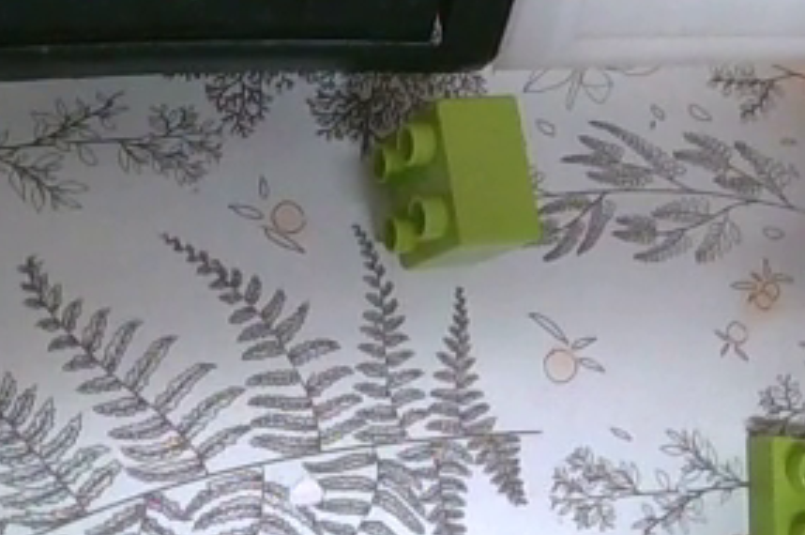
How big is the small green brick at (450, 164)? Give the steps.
Real size ≈ 3.3 cm
Edge pixels: (439, 99), (467, 254)
Apparent size = √((467 − 439)² + (254 − 99)²) = 158 px
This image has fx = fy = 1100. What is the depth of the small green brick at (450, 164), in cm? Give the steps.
Depth = focal length × real size ÷ apparent size = 1100 × 3.3 ÷ 158 = 23.0 cm
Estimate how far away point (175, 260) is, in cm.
23.3
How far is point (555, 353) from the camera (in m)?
0.257
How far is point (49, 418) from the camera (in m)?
0.215
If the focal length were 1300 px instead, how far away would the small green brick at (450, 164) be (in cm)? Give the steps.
Depth = focal length × real size ÷ apparent size = 1300 × 3.3 ÷ 158 = 27.2 cm
